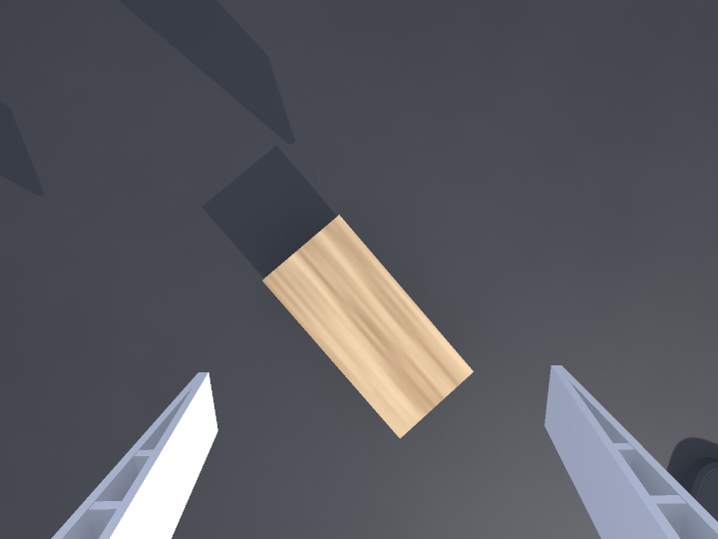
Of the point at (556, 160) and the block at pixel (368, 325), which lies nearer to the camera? the block at pixel (368, 325)
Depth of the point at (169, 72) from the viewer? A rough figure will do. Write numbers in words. eighteen centimetres
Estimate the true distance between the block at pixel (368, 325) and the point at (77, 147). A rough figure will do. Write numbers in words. twelve centimetres
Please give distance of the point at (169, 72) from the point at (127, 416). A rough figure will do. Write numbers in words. twelve centimetres
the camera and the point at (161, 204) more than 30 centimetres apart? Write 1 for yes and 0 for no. 0
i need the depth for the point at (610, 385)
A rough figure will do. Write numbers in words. nineteen centimetres
